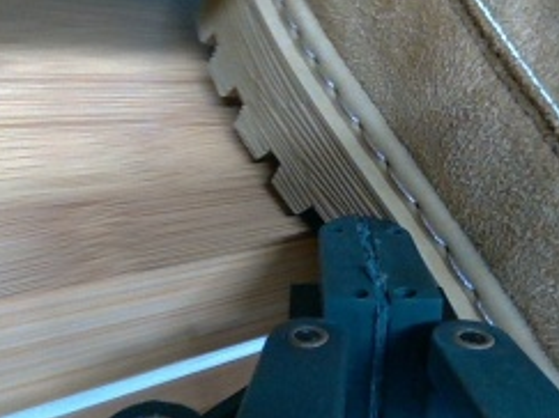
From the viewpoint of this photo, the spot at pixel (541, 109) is 4.1 inches away.
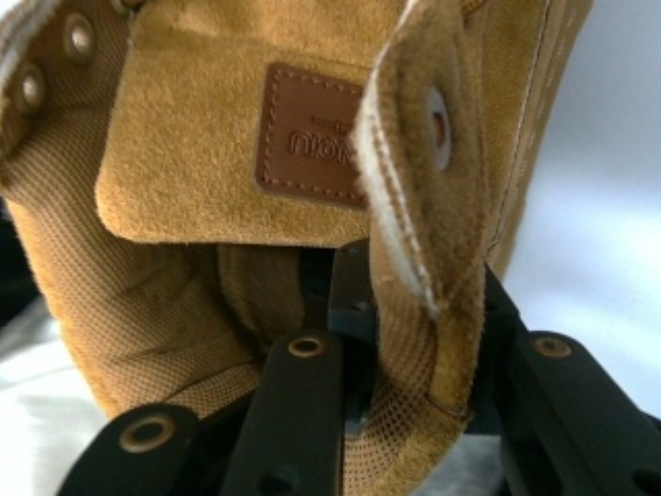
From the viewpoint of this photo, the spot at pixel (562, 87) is 6.7 inches away.
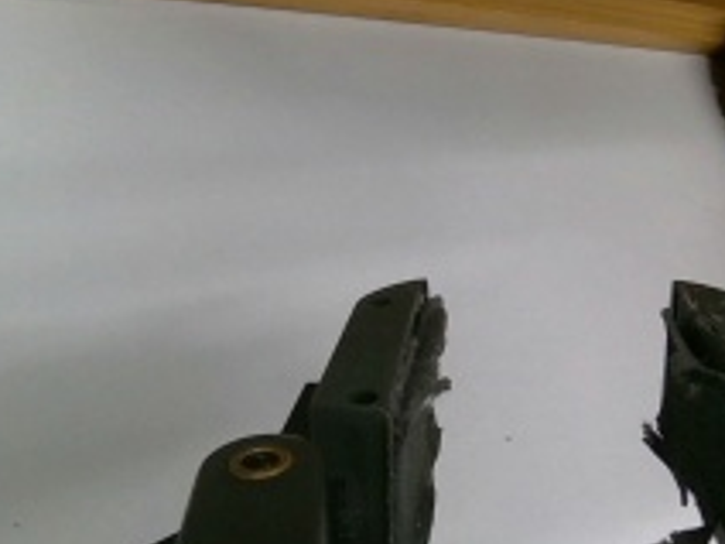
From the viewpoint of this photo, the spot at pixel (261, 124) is 8.6 inches away.
